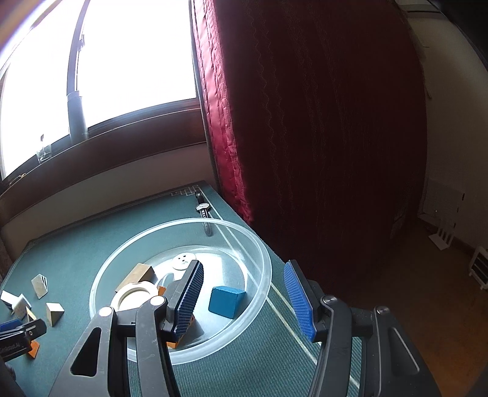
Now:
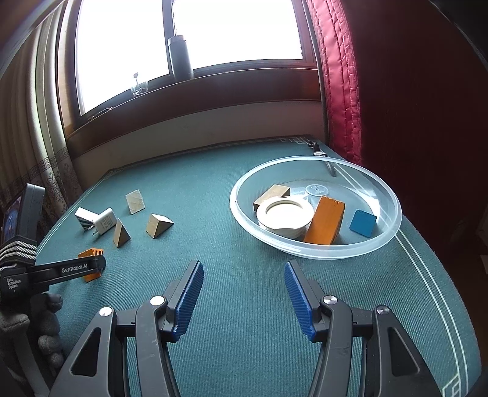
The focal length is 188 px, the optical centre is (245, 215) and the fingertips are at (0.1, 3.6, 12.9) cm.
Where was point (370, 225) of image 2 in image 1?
[232, 303]
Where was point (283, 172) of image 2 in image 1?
[155, 242]
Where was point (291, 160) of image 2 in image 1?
[160, 228]
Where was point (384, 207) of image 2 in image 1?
[251, 272]
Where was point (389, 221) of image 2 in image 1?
[257, 287]
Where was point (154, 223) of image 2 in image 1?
[49, 312]
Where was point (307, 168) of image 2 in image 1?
[180, 233]
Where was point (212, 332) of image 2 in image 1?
out of view
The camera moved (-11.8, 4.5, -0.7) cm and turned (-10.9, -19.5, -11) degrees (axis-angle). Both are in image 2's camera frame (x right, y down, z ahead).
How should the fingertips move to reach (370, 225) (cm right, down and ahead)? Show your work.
In image 1: (232, 303)
Lens distortion: too large to triangulate
Estimated depth ≈ 19.3 cm
Right of the camera ≈ 15.3 cm
Down from the camera ≈ 1.3 cm
From the fingertips = (right, down, depth) − fingertips = (15.3, 1.3, 19.3) − (0.1, 3.6, 12.9) = (15.2, -2.3, 6.4) cm
Between the fingers? no
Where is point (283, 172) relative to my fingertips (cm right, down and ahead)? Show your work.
In image 1: (155, 242)
Lens distortion: too large to triangulate
Estimated depth ≈ 31.5 cm
Right of the camera ≈ 6.6 cm
Down from the camera ≈ -7.4 cm
From the fingertips = (right, down, depth) − fingertips = (6.6, -7.4, 31.5) − (0.1, 3.6, 12.9) = (6.5, -11.0, 18.6) cm
Between the fingers? no
